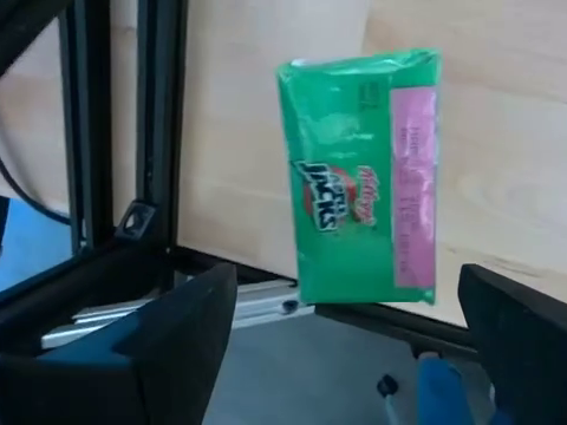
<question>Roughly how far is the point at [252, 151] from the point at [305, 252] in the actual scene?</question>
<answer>5.7 inches.</answer>
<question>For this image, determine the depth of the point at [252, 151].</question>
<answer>10.0 inches.</answer>
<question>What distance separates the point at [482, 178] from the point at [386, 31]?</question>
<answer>3.9 inches.</answer>
